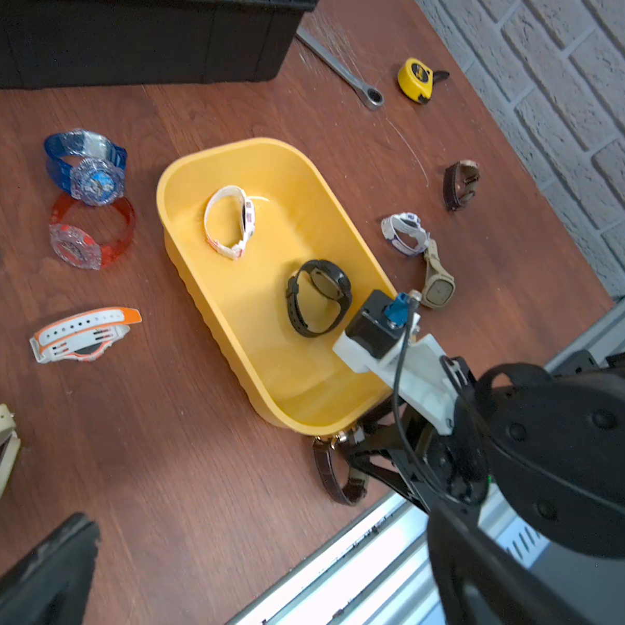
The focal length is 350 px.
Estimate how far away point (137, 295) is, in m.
0.305
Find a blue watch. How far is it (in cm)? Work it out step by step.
Location: (91, 180)
Opposite edges: (46, 164), (124, 170)
Span in pixels = sqrt((124 - 46)**2 + (170 - 164)**2) = 78 px
Physical span ~ 6.1 cm
Depth = focal length * physical span / span in pixels = 350 * 6.1 / 78 = 27.4 cm
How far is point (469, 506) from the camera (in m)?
0.224
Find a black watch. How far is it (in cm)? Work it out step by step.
Location: (327, 276)
Opposite edges: (292, 324), (343, 271)
Span in pixels = sqrt((343 - 292)**2 + (324 - 271)**2) = 74 px
Physical span ~ 7.0 cm
Depth = focal length * physical span / span in pixels = 350 * 7.0 / 74 = 33.1 cm
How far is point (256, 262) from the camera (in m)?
0.351
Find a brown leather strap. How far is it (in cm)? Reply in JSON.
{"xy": [352, 493], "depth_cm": 30.7}
